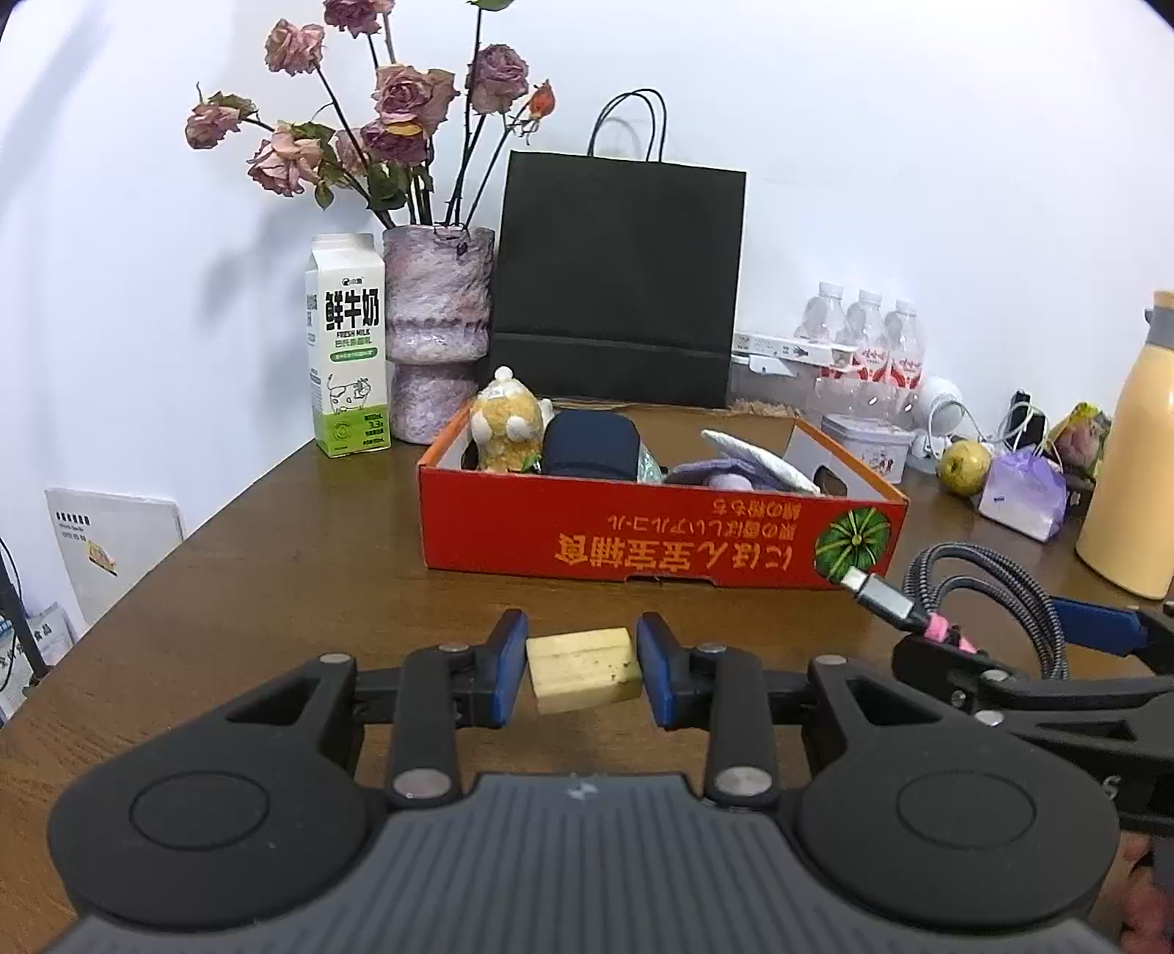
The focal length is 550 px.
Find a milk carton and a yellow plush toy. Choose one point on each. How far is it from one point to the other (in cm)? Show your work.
Milk carton: at (344, 279), depth ≈ 47.4 cm
Yellow plush toy: at (507, 422), depth ≈ 40.9 cm
Gap in the image plane ≈ 23.6 cm
Depth gap = 47.4 − 40.9 = 6.5 cm
Total distance = √(gap in the image plane² + depth gap²) = √(23.6² + 6.5²) = 24.5 cm
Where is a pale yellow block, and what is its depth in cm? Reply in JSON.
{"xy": [577, 671], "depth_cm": 13.5}
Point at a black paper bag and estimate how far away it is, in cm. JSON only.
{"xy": [617, 256], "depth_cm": 52.2}
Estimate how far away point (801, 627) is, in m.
0.312
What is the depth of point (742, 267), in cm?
62.7
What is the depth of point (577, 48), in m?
0.518
